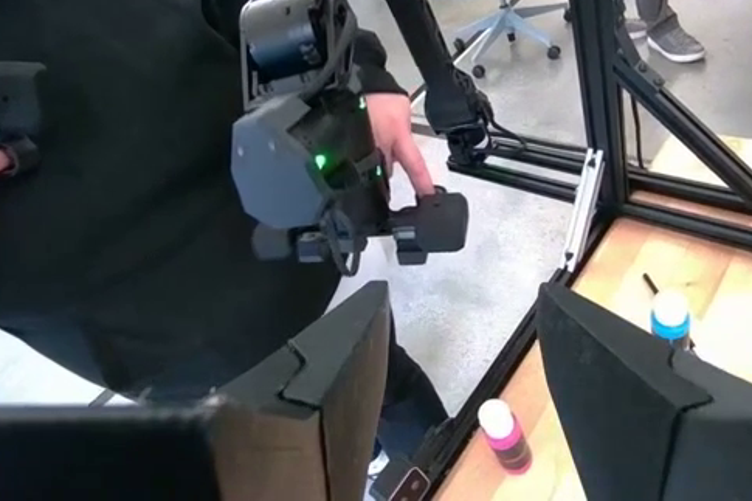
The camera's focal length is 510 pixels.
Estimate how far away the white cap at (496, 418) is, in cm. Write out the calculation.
Actual span ≈ 3.2 cm
Edge pixels: (496, 399), (496, 438)
Apparent span = 438 − 399 = 39 px
Distance = focal length × actual span ÷ apparent span = 510 × 3.2 ÷ 39 = 41.8 cm
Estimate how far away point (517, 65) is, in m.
2.69
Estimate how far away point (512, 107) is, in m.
2.43
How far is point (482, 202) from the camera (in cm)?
200.7
